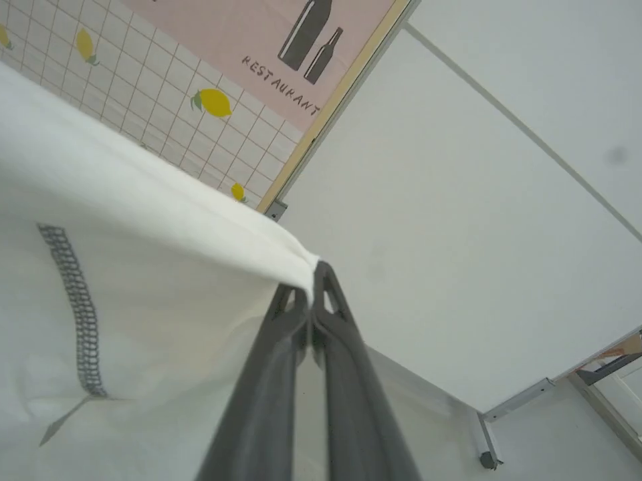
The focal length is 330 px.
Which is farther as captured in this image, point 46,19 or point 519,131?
point 519,131

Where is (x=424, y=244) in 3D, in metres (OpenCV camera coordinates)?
(0.299, 0.013, 0.971)

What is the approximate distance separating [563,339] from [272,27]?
1224 mm

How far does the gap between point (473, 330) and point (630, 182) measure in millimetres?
576

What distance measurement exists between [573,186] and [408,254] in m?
0.437

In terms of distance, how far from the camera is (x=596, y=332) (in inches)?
42.11

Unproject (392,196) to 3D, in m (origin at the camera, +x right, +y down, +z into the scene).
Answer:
(0.194, -0.121, 0.910)

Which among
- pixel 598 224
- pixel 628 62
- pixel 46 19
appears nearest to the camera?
pixel 46 19

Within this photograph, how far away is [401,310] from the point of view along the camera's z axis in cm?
109.1

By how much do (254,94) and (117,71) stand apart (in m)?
0.295

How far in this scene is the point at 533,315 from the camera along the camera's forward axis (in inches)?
41.53

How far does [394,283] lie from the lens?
104.4 cm

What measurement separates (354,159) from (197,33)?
45.7 cm

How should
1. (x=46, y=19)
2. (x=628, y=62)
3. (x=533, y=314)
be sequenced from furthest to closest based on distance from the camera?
(x=533, y=314)
(x=628, y=62)
(x=46, y=19)

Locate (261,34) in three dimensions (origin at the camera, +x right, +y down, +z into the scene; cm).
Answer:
(-11.0, -38.7, 60.2)

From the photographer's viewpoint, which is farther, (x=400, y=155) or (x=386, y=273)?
(x=386, y=273)

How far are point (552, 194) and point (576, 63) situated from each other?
30.4 cm

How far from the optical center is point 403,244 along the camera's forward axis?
0.975m

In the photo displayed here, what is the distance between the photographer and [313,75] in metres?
0.633

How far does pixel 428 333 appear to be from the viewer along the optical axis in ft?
3.701

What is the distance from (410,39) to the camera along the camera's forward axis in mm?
722

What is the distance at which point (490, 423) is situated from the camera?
4.234 ft

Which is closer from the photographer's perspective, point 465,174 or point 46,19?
point 46,19
